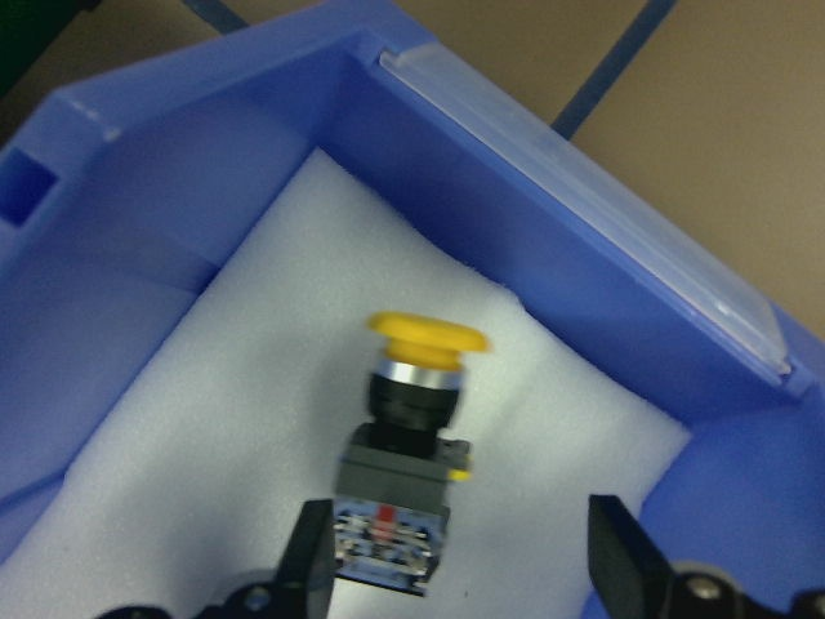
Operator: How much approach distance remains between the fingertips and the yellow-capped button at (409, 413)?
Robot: 2.0 cm
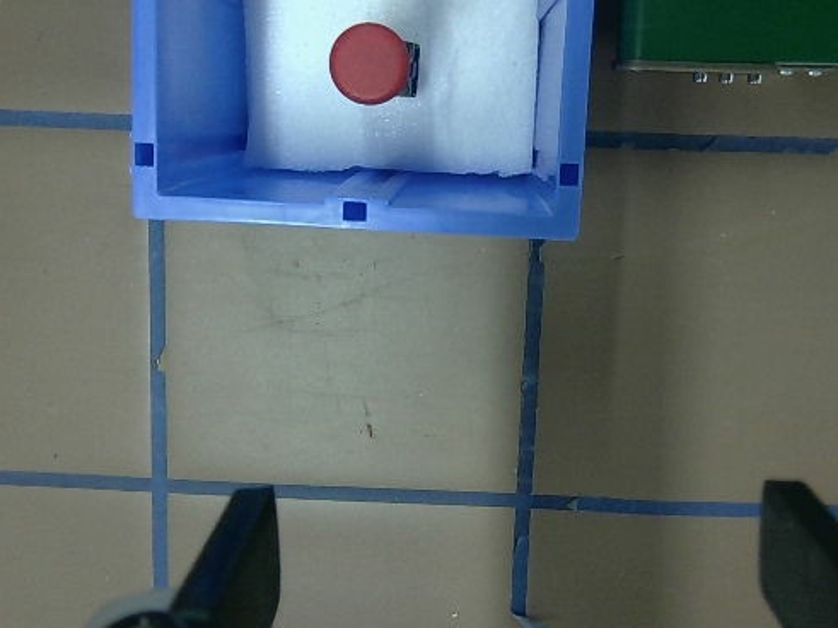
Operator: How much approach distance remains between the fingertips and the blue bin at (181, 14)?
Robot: 22.5 cm
